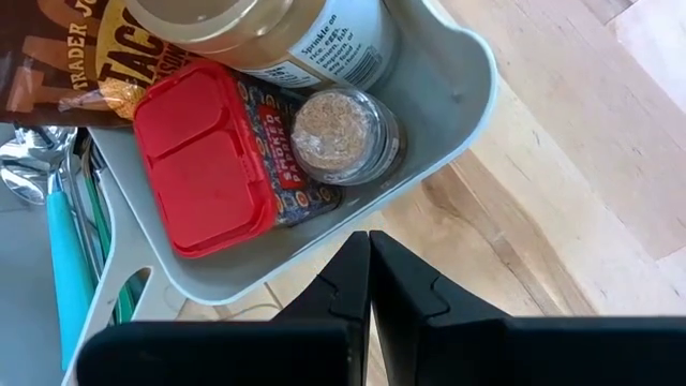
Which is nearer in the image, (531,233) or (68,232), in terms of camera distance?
(531,233)

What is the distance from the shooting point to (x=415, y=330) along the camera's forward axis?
0.207 ft

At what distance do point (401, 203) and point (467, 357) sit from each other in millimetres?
143

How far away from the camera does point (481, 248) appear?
17.3 centimetres

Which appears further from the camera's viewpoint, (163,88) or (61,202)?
(61,202)

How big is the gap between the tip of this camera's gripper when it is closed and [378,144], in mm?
44

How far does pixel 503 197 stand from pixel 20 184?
33.4 cm

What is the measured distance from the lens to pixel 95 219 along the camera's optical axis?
0.740 feet

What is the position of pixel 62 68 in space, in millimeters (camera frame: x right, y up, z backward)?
(-101, 45, -126)

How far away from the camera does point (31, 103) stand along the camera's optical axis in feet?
0.414

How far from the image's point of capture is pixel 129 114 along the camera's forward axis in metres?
0.146

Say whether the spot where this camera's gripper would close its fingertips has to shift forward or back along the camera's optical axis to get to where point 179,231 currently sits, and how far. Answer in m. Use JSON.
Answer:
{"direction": "forward", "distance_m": 0.020}

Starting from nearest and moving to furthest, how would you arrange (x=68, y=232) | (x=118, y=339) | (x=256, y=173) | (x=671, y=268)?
(x=118, y=339)
(x=256, y=173)
(x=671, y=268)
(x=68, y=232)

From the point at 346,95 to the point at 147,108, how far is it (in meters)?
0.078

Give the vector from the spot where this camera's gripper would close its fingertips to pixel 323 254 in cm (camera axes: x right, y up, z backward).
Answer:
(-2.0, -1.8, -8.9)

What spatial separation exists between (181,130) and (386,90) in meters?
0.100

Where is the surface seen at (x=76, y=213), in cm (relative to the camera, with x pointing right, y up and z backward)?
(-17.1, -1.5, -22.5)

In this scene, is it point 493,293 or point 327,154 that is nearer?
point 327,154

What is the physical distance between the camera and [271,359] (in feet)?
0.118

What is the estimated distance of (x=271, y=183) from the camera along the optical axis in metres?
0.126

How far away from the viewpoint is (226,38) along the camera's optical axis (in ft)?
0.313

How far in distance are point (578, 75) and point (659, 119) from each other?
0.037 meters

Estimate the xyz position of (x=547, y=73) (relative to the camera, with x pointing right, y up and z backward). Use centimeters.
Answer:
(9.6, 5.4, -16.0)

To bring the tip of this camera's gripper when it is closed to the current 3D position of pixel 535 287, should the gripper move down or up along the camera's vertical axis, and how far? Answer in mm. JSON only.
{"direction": "down", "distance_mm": 28}

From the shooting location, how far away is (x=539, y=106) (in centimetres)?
16.2

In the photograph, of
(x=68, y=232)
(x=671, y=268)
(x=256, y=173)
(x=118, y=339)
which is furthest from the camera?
(x=68, y=232)

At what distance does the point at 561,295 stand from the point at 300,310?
0.154m
